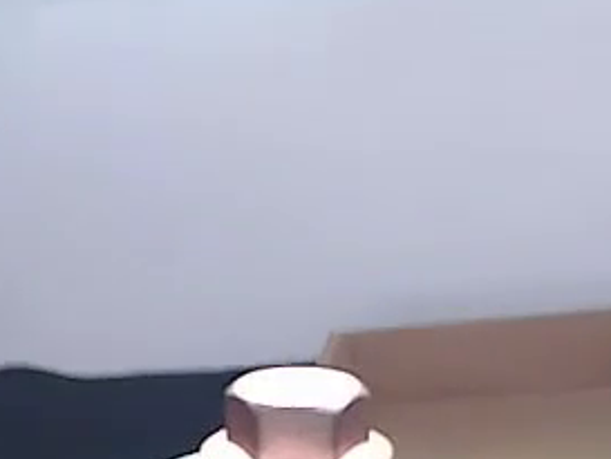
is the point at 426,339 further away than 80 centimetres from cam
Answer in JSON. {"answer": false}
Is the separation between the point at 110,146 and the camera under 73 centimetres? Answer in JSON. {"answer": true}
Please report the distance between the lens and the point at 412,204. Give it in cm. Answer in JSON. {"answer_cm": 47.2}
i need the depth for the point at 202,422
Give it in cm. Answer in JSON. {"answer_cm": 48.7}
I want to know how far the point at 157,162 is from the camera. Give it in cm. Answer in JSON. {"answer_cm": 49.1}
